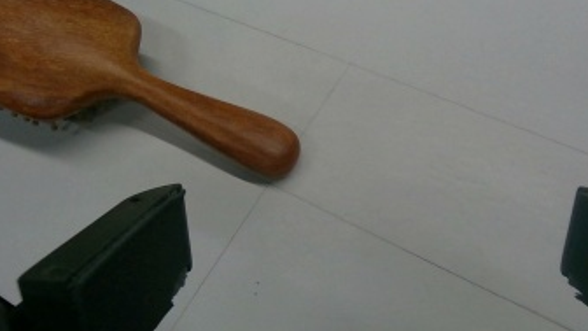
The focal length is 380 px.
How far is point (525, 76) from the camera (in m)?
0.229
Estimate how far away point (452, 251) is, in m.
0.185
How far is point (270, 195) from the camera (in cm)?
20.1
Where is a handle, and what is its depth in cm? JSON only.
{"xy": [245, 135], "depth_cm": 19.3}
